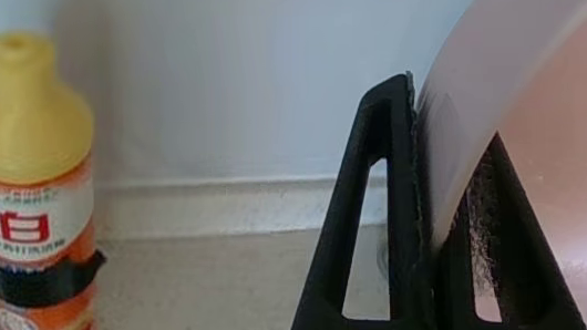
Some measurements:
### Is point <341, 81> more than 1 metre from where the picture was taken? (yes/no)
No.

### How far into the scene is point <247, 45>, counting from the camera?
~0.472 metres.

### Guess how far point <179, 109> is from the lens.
~0.494 metres.

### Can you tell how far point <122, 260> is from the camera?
~0.528 metres.

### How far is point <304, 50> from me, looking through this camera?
~0.482 metres.

